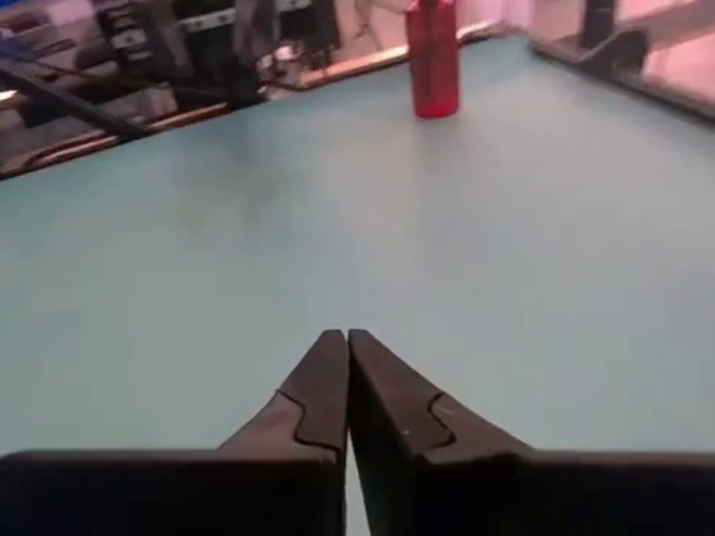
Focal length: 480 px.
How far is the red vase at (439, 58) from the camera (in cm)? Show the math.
Physical size ≈ 5.0 cm
Endpoints: (409, 60), (458, 57)
Size in pixels = √((458 − 409)² + (60 − 57)²) = 49 px
Distance from the camera = focal length × physical size ÷ size in pixels = 480 × 5.0 ÷ 49 = 49.0 cm
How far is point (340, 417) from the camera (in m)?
0.066
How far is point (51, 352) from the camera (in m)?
0.370
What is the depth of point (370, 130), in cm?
54.7
